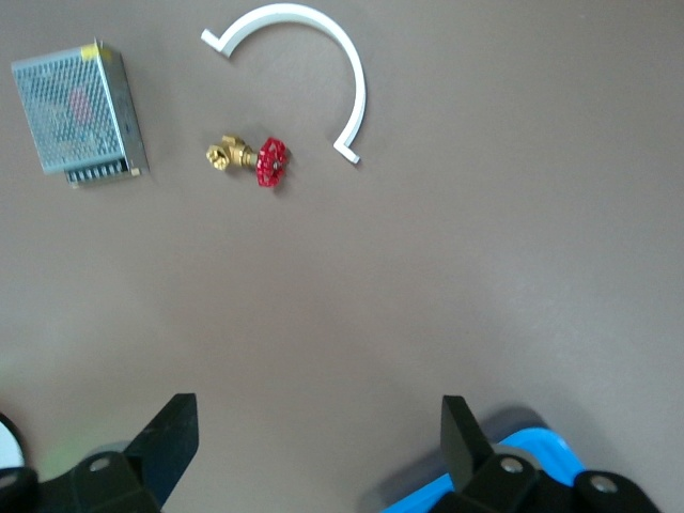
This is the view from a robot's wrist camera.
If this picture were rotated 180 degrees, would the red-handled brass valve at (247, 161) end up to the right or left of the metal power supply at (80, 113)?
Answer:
left
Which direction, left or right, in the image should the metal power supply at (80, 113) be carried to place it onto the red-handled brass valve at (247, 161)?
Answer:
right
